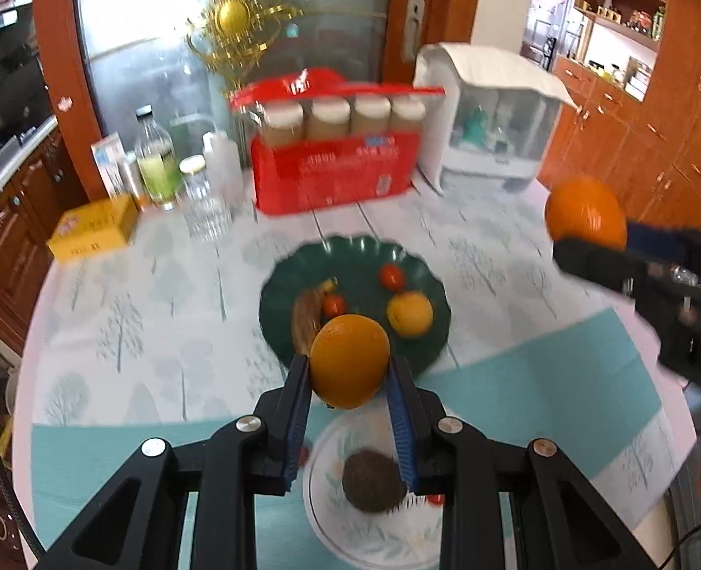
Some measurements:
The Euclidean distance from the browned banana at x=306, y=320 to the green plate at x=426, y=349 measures 14.8 cm.
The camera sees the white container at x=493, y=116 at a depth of 48.3 cm.
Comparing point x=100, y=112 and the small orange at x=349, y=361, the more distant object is point x=100, y=112.
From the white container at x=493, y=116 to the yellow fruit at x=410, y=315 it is 41.3 cm.
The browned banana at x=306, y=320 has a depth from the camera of 35.7 cm.
